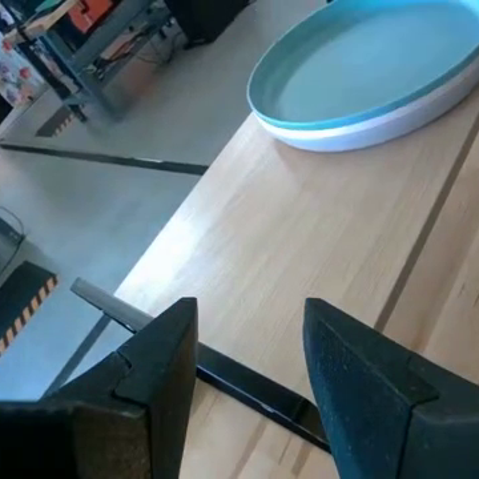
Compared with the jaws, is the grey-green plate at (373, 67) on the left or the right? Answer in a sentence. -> With respect to the fingers, the grey-green plate at (373, 67) is located on the right.
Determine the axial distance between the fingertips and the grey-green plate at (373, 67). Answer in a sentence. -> In the gripper's forward direction, the gap from the tips to the grey-green plate at (373, 67) measures 284 millimeters.
